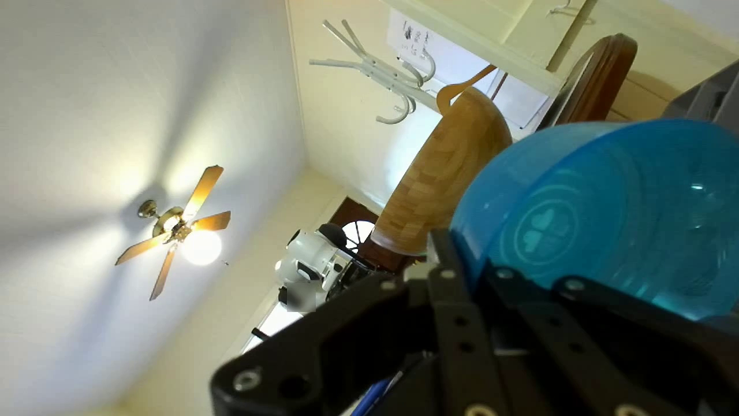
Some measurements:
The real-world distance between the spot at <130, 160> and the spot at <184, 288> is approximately 1894 mm.
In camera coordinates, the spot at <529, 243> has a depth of 192 mm.
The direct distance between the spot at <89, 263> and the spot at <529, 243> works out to 3130 mm.
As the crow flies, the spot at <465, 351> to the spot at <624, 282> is 145 mm.
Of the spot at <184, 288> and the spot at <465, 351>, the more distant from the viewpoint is the spot at <184, 288>.
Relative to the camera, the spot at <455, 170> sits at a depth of 544 mm.
